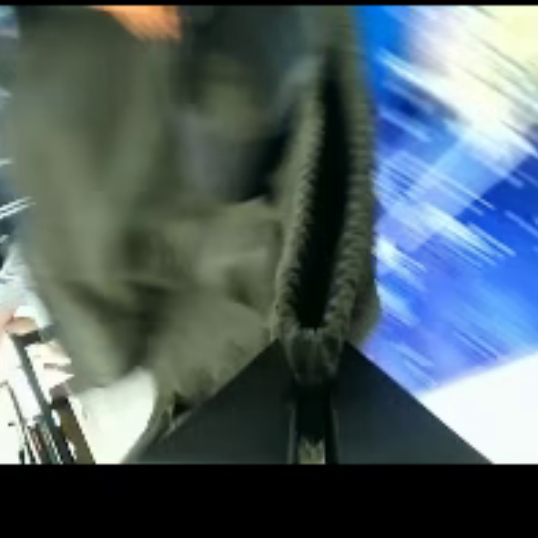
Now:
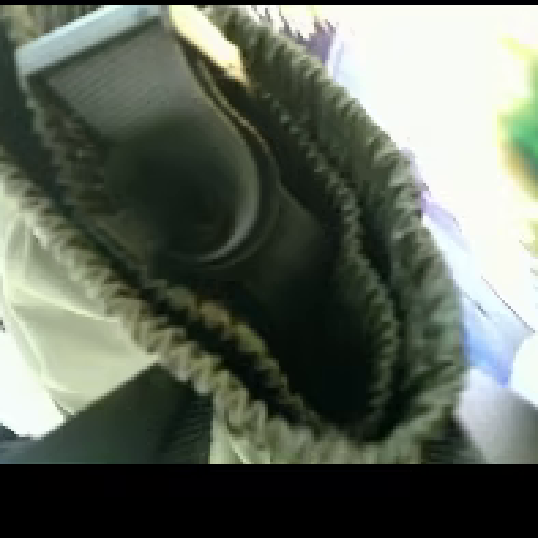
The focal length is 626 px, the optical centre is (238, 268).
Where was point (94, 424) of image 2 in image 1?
on the gripper
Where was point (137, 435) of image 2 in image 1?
on the gripper
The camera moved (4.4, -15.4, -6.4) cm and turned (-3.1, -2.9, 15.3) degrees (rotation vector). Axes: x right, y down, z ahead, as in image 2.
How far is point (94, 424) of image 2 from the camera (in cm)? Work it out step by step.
Same point in image 1: it moves with the camera, so can't triangulate
Depth ~ 11.0 cm
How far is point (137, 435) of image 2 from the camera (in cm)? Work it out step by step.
Same point in image 1: it moves with the camera, so can't triangulate
Depth ~ 10.6 cm
